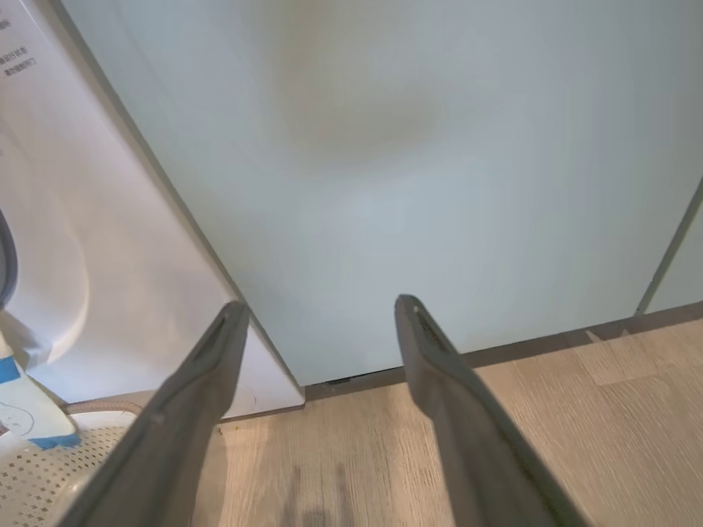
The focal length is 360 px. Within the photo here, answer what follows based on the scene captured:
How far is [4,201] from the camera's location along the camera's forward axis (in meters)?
0.257

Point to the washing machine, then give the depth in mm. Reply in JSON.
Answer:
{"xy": [97, 241], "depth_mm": 271}

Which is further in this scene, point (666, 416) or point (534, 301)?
point (666, 416)

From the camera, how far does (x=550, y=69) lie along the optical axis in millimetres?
233

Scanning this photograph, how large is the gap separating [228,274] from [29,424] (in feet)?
1.255

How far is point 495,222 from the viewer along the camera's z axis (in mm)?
316

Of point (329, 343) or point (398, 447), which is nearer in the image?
point (329, 343)

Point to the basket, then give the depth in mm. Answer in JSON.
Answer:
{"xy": [31, 469], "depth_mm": 471}

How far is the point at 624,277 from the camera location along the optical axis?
0.397 metres

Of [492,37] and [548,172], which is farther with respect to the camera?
[548,172]

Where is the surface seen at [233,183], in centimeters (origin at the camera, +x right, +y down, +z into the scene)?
(-8.6, -5.8, 25.4)

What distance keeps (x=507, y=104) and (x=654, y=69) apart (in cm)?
10.0

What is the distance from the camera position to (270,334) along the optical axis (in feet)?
1.253

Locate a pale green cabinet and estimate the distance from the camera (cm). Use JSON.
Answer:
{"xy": [441, 182], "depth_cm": 28.0}

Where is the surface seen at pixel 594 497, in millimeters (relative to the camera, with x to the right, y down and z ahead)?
(269, 259, 400)

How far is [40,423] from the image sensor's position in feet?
1.409

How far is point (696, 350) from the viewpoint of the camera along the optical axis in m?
0.492

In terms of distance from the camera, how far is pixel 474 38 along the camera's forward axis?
8.41 inches

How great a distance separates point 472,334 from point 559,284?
0.107 meters

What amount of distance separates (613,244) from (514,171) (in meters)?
0.156
